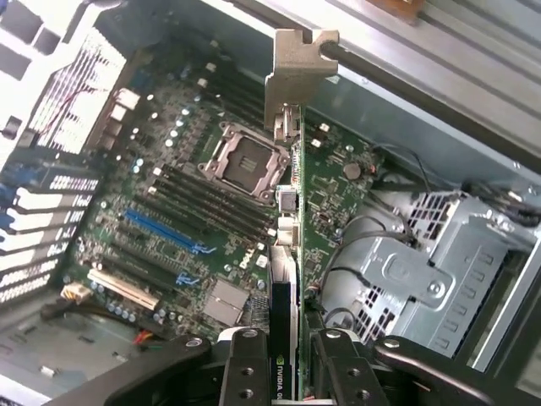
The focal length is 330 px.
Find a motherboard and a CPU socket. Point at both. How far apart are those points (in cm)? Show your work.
Motherboard: at (170, 254), depth ≈ 39.7 cm
CPU socket: at (247, 164), depth ≈ 39.4 cm
Gap in the image plane ≈ 14.1 cm
Depth gap = 39.7 − 39.4 = 0.3 cm
Straight-line distance = √(gap in the image plane² + depth gap²) = √(14.1² + 0.3²) = 14.1 cm
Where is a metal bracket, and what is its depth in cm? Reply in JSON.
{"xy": [299, 65], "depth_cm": 11.7}
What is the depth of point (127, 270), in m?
0.393
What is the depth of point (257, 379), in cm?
7.8
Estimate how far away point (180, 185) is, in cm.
39.1
